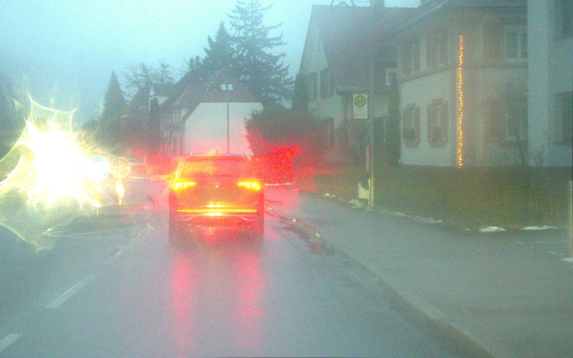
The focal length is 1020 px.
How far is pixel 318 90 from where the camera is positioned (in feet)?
204

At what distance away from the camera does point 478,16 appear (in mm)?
36049

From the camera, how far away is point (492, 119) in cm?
3612

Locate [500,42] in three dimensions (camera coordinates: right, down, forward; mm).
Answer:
(7634, -4644, 36075)

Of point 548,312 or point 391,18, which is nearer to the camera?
point 548,312

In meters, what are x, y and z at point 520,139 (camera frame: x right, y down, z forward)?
(8.41, -1.26, 36.37)

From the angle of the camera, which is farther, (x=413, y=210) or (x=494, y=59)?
(x=494, y=59)

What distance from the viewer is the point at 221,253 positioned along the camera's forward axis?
723 inches

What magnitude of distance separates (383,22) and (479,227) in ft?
137

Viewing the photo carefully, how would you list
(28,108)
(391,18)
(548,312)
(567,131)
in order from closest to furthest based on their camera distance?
(548,312)
(28,108)
(567,131)
(391,18)

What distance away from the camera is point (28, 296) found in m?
11.0

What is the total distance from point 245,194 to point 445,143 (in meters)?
21.3

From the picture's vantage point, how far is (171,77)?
23.8 meters

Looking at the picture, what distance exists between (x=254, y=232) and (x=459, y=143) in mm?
19845

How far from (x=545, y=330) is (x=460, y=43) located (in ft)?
95.4

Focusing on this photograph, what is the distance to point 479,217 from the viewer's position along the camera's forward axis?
18.9 m

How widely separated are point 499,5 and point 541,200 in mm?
18003

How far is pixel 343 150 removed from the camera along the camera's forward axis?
5678cm

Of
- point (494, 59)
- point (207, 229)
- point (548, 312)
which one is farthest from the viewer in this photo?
point (494, 59)

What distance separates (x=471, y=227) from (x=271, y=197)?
3836 millimetres

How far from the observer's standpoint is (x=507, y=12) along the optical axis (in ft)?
118

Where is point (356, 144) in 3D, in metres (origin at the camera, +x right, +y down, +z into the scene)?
(3.93, -1.67, 55.52)

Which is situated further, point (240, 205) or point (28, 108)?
point (28, 108)
